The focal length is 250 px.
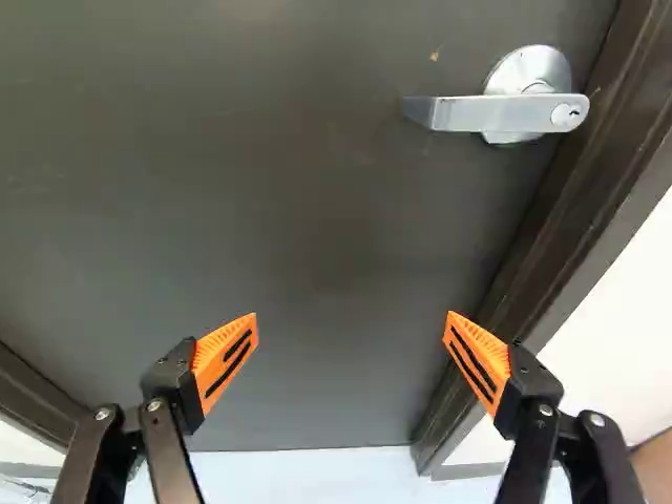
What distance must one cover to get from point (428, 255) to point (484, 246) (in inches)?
2.96

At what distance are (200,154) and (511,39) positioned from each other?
0.311 metres

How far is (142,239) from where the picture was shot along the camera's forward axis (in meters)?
0.320

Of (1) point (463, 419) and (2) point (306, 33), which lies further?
(1) point (463, 419)

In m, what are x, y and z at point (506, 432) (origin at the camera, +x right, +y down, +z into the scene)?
(0.075, 0.078, 0.114)

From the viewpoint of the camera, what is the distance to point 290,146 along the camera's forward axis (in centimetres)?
25.4

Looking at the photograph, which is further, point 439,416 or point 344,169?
point 439,416

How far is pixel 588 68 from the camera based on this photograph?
0.222 metres

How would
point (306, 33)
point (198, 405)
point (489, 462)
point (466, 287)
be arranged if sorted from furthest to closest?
1. point (489, 462)
2. point (466, 287)
3. point (306, 33)
4. point (198, 405)

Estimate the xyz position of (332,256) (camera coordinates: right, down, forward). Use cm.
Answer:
(-1.7, -1.0, 34.4)

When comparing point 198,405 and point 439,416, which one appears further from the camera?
point 439,416

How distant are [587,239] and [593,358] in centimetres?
32.7

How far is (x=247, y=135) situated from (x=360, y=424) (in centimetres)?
75.4

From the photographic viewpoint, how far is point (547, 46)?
21.2 centimetres

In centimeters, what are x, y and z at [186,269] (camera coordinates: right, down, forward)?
(-22.4, 0.7, 35.1)

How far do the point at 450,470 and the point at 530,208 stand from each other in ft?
2.796

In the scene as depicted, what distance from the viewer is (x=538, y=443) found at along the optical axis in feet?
0.295

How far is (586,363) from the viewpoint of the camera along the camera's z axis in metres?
0.443

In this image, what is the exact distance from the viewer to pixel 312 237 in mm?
326

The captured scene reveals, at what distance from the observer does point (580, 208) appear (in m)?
0.256

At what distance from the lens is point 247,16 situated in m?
0.199

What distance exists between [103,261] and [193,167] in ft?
0.703

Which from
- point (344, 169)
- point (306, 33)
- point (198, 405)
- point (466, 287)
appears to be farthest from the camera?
point (466, 287)
